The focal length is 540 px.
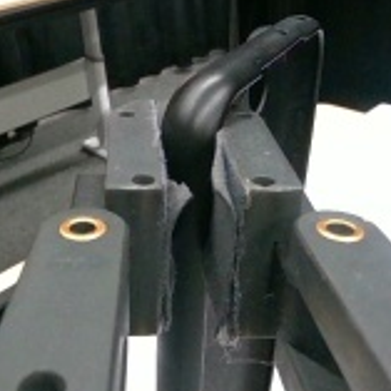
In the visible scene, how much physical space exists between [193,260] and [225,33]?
9.630ft

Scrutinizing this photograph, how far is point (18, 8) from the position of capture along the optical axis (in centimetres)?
107.5

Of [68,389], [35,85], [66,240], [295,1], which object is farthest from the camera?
[35,85]

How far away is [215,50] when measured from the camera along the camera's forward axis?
9.492 ft

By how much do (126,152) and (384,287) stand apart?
0.047 metres

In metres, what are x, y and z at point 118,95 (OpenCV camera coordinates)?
(-0.369, -0.471, 2.514)

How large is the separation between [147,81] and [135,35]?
0.238 meters

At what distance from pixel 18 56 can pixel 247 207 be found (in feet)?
7.045

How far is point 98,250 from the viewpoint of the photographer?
71 millimetres

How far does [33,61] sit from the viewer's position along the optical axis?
2.090 m

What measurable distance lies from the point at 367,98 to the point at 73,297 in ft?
5.243

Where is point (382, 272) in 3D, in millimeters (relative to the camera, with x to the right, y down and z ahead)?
(23, 9, 70)

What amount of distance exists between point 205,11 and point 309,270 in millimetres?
2829

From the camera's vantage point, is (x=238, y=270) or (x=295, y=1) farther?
(x=295, y=1)

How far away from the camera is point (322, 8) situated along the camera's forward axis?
1553mm

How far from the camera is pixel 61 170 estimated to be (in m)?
1.999

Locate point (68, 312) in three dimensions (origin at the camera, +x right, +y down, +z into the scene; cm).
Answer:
(-1.4, 1.3, 6.0)

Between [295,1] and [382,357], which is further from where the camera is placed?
[295,1]

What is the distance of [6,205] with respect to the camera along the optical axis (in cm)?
181.5

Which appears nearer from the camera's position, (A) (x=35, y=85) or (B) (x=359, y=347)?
(B) (x=359, y=347)

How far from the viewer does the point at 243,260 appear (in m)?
0.086

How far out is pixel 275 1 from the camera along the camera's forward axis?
5.027 feet

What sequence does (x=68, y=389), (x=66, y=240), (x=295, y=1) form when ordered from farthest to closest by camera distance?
(x=295, y=1) → (x=66, y=240) → (x=68, y=389)
